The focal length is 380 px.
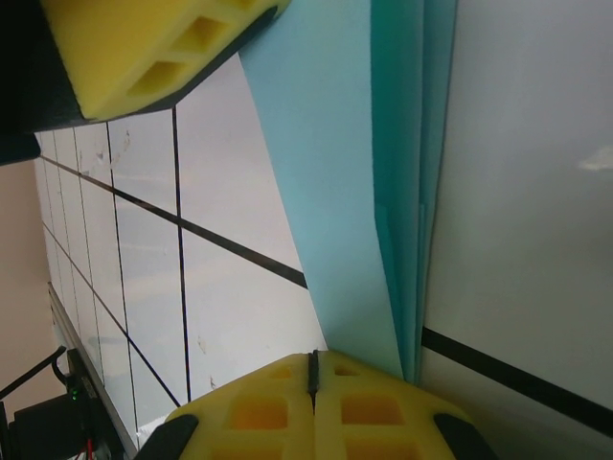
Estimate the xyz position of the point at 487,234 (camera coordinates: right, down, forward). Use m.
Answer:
(0.030, 0.000, 0.062)

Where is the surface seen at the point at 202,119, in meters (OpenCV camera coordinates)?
(-0.036, -0.040, 0.131)

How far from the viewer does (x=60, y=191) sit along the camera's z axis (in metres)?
0.39

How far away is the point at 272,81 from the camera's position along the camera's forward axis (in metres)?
0.09

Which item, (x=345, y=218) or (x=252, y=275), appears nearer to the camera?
(x=345, y=218)

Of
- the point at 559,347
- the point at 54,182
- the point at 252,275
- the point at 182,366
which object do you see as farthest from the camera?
the point at 54,182

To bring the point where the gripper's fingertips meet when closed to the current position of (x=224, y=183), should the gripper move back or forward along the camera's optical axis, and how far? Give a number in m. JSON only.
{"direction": "forward", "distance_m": 0.033}

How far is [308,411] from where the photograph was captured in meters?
0.06

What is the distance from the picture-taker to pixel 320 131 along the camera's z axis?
80 mm

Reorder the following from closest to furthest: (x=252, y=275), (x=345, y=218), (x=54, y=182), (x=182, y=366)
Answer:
(x=345, y=218) < (x=252, y=275) < (x=182, y=366) < (x=54, y=182)

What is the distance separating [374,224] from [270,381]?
0.122 feet

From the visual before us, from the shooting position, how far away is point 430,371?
0.07 meters

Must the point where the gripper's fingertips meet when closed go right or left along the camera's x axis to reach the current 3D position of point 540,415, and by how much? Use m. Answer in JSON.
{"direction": "right", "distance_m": 0.035}

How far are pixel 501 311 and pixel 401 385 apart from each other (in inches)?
0.92

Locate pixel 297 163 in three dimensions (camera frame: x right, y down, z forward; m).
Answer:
(-0.002, -0.017, 0.089)

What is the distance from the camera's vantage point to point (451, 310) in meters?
0.07

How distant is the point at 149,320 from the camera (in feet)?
0.69

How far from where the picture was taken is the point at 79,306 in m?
0.41

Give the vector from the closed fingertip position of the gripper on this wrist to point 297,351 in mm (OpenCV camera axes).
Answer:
(-5, -1, 15)

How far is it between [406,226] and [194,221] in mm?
99

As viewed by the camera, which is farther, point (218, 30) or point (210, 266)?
point (210, 266)

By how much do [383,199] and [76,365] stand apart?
500 mm

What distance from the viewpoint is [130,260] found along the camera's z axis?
0.23 meters

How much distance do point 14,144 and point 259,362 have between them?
9.0 cm

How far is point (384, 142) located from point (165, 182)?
122 mm

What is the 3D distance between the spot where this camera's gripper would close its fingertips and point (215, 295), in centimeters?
6.3
